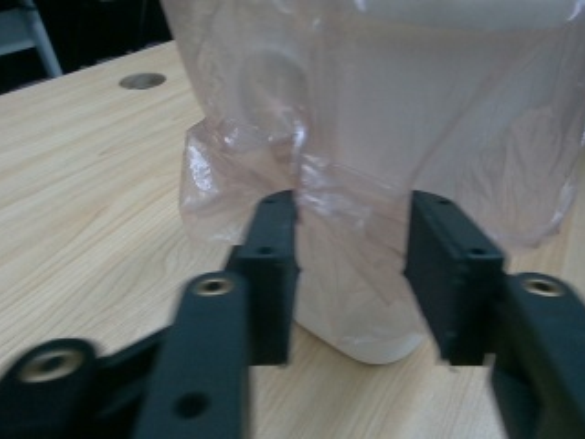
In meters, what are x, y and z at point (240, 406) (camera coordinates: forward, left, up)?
(0.050, 0.006, -0.023)

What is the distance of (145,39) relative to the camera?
7.086 feet

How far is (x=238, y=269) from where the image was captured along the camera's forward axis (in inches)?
3.11

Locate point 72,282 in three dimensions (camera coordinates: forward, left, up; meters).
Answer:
(0.226, 0.120, -0.035)

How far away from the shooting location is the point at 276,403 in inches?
6.72

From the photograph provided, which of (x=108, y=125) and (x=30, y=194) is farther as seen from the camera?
(x=108, y=125)

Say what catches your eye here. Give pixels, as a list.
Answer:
- crinkled translucent pinkish bag (236, 174)

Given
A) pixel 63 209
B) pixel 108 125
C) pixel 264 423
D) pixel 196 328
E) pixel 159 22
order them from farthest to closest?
pixel 159 22 > pixel 108 125 > pixel 63 209 > pixel 264 423 > pixel 196 328

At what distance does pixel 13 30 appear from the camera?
5.550 feet

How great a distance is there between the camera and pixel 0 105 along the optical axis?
404 mm

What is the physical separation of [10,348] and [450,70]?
0.222 meters

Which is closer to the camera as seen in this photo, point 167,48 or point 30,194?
point 30,194

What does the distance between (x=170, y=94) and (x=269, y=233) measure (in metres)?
0.376

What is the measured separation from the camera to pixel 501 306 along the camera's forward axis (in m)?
0.073

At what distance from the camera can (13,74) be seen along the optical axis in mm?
1853

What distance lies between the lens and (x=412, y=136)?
117mm

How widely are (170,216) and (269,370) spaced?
13.1 centimetres

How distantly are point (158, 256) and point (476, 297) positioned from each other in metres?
0.200
